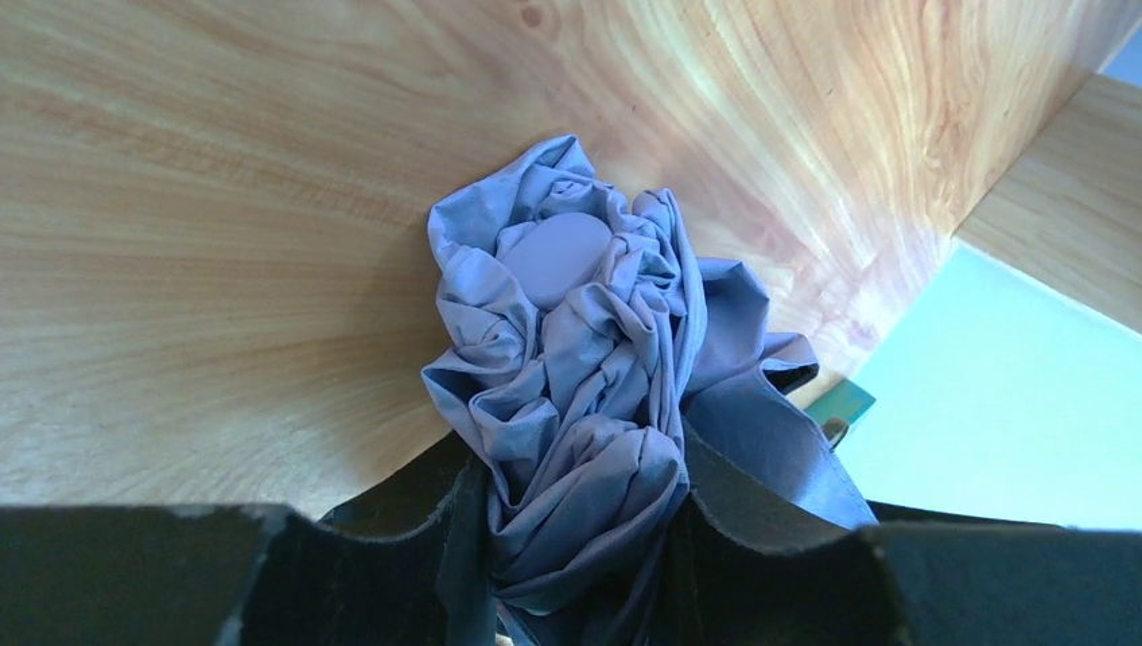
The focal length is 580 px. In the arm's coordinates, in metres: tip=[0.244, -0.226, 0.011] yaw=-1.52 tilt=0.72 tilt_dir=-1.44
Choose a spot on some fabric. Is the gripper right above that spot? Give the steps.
Fabric: pixel (568, 370)
Where the gripper would land: (540, 362)
Gap right in the picture ~ -0.020 m, after correcting for the viewing angle (in raw pixels, the point is right of the landing spot)
Gap up in the picture ~ 0.047 m
Picture right, in the arm's axes = (cos(yaw), sin(yaw)) = (cos(-1.52), sin(-1.52)) = (0.051, -0.999)
Picture up, in the arm's axes = (-sin(yaw), cos(yaw)) = (0.999, 0.051)
Move = gap right * picture right + gap up * picture up = -0.020 * (0.051, -0.999) + 0.047 * (0.999, 0.051) = (0.046, 0.022) m
Target = tip + move = (0.244, -0.226) + (0.046, 0.022) = (0.290, -0.204) m
Distance to move = sqrt(0.046**2 + 0.022**2) = 0.051 m
Lined up (within 0.02 m)? 0.051 >= 0.02, so no
